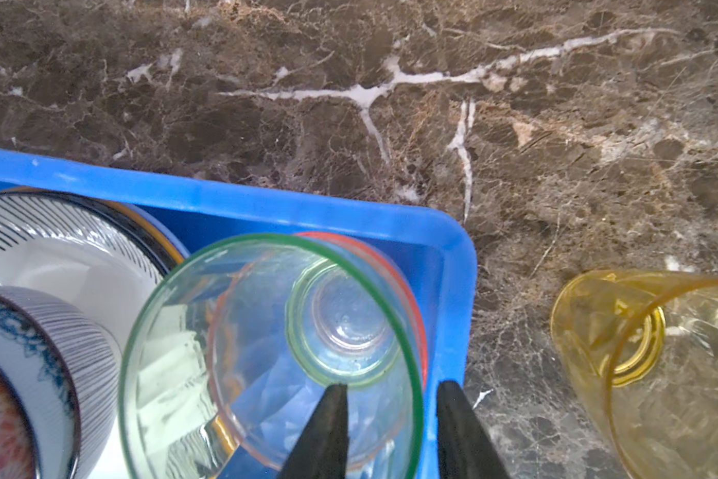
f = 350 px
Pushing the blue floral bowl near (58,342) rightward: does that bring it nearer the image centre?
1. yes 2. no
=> 1
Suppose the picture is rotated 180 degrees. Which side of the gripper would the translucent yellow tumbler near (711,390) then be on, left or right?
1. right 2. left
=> 2
